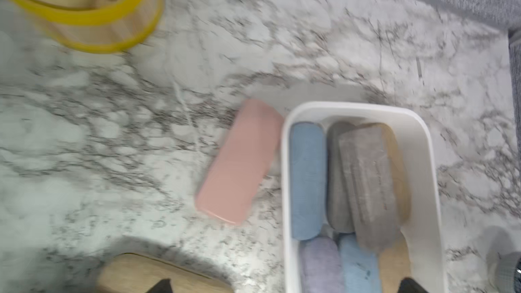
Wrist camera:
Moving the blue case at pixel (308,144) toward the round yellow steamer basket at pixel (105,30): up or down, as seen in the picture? up
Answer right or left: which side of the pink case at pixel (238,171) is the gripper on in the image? right
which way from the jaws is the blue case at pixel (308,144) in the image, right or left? right
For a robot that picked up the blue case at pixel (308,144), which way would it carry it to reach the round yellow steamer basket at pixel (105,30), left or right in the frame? left
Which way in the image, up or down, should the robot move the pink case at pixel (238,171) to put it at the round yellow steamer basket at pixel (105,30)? up
